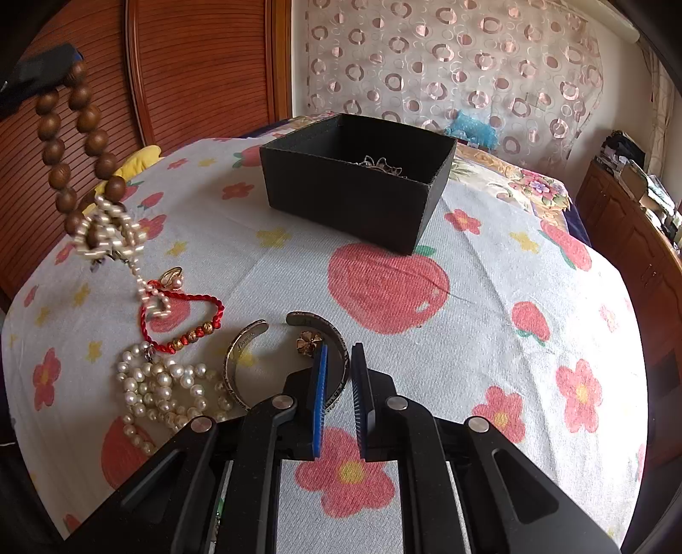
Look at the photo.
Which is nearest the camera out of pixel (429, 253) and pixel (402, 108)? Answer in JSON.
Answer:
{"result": "pixel (429, 253)"}
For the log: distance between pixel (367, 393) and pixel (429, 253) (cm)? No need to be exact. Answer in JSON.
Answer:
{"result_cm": 13}
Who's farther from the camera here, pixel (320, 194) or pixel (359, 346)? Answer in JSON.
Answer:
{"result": "pixel (320, 194)"}
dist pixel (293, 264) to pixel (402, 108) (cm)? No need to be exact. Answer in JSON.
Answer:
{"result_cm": 202}
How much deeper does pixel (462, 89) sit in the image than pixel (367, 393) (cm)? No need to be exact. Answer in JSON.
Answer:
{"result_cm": 123}
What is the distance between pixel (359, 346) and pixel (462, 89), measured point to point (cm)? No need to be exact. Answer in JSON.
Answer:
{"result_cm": 205}
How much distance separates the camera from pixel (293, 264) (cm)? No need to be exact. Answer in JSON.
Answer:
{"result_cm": 17}
